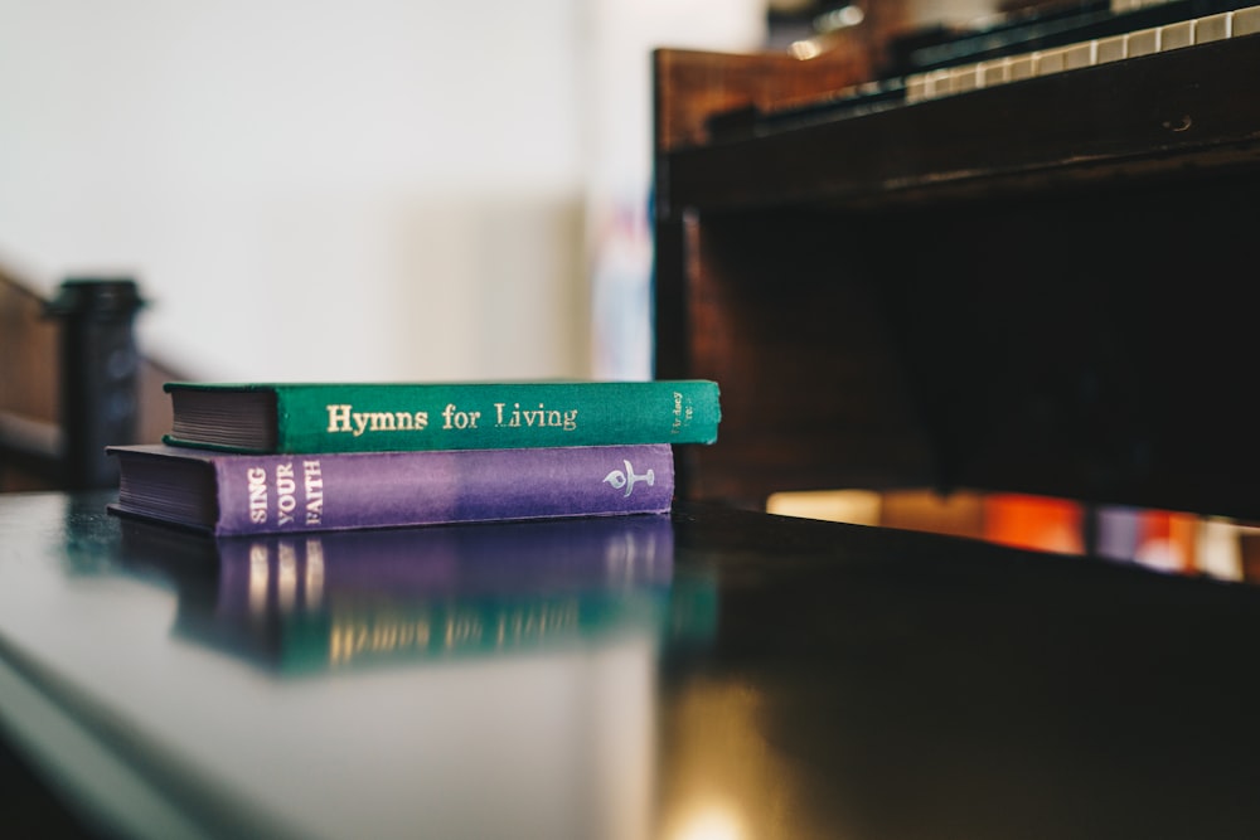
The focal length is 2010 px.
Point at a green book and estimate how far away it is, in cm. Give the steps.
Pixel: (439, 413)
Endpoints: (174, 417), (718, 413)
Apparent size = sqrt((718 - 174)^2 + (417 - 413)^2) = 544 px
True size: about 23.9 cm
Depth = focal length * true size / apparent size = 2010 * 23.9 / 544 = 88.3 cm
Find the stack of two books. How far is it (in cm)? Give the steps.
Pixel: (411, 451)
Endpoints: (124, 466), (713, 436)
Apparent size = sqrt((713 - 124)^2 + (466 - 436)^2) = 590 px
True size: about 25.8 cm
Depth = focal length * true size / apparent size = 2010 * 25.8 / 590 = 87.9 cm
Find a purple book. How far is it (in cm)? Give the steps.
Pixel: (389, 489)
Endpoints: (122, 494), (672, 484)
Apparent size = sqrt((672 - 122)^2 + (494 - 484)^2) = 550 px
True size: about 23.9 cm
Depth = focal length * true size / apparent size = 2010 * 23.9 / 550 = 87.3 cm
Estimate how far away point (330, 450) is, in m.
0.84
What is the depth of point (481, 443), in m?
0.89
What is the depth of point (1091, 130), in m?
1.26
